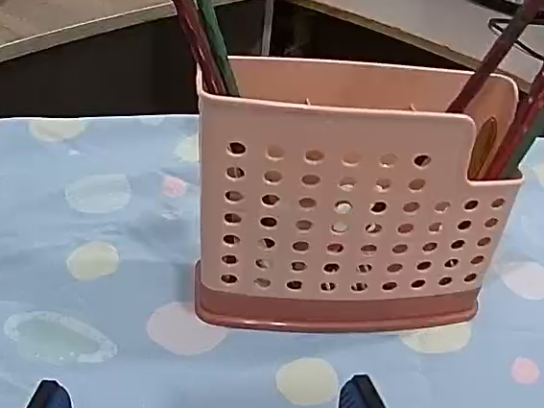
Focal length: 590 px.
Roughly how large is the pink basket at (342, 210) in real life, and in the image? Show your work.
Actual size ≈ 16.1 cm
Opposite edges: (356, 330), (361, 62)
Size in the image = √((361 - 356)² + (330 - 62)²) = 268 px
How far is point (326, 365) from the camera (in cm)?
33.5
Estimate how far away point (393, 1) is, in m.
0.894
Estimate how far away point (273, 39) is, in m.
1.020
